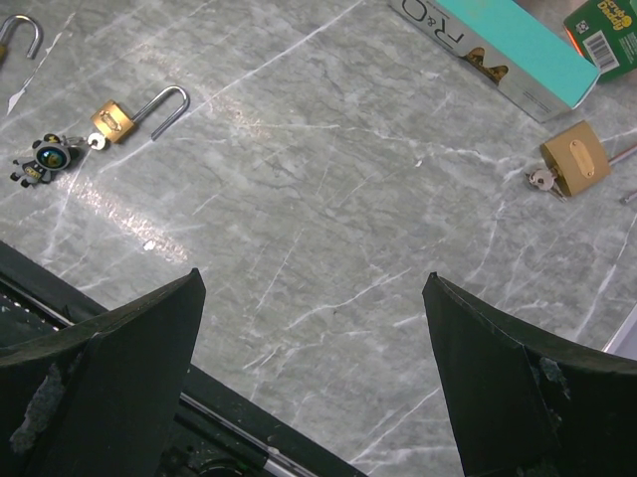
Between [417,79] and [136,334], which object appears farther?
[417,79]

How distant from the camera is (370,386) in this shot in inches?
14.94

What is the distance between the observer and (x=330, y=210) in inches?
14.53

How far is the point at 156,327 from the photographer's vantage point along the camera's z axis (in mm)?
110

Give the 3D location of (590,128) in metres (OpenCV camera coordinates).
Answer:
(0.248, -0.101, 0.362)

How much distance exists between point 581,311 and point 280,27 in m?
0.400

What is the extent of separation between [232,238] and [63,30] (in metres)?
0.243

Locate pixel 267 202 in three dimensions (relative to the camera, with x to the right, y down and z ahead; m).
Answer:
(-0.055, -0.032, 0.366)

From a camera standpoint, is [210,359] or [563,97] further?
[210,359]

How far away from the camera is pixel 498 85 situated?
36.3 cm

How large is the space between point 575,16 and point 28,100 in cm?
50.6

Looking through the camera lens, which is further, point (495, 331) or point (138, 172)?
point (138, 172)

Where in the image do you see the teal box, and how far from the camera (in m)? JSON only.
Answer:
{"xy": [508, 45], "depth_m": 0.320}

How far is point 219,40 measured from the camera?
0.357 m

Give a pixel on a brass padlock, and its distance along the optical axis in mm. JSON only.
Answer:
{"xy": [575, 159], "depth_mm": 360}

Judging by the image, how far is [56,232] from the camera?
1.181 ft

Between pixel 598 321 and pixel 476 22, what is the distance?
0.308 meters

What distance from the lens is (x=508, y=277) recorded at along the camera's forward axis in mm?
380

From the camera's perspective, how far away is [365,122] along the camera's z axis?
1.202 feet
